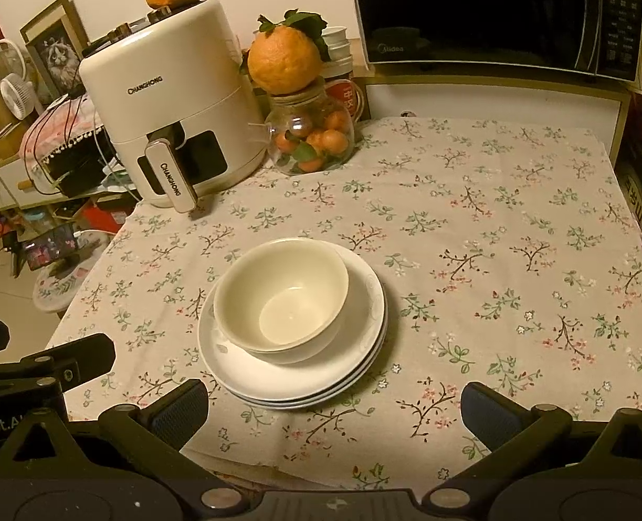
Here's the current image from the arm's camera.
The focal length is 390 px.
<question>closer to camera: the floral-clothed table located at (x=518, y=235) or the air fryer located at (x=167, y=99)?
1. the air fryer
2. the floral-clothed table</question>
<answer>2</answer>
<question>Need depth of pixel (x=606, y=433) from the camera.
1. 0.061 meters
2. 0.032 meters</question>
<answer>1</answer>
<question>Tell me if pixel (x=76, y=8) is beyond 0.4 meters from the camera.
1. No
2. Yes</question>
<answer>2</answer>
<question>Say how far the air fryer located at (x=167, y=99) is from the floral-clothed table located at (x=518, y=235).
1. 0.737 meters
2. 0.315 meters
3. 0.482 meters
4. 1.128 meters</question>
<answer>3</answer>
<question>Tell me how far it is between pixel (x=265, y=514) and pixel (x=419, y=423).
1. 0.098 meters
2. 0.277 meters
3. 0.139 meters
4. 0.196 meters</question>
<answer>2</answer>
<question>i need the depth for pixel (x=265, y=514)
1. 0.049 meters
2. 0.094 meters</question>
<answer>1</answer>
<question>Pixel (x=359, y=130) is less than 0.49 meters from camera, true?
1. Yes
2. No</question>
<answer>2</answer>
